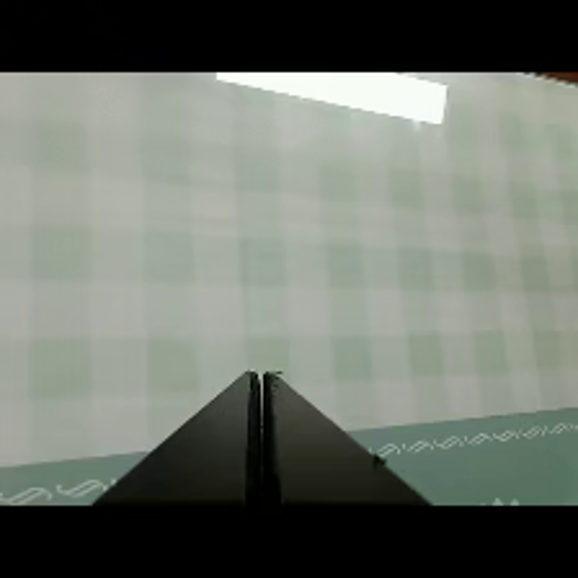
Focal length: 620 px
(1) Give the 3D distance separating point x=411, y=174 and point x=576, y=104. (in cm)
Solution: 28.1 cm.
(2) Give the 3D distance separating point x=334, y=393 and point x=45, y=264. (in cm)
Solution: 23.8 cm.
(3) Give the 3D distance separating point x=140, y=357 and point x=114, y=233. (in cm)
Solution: 9.0 cm.
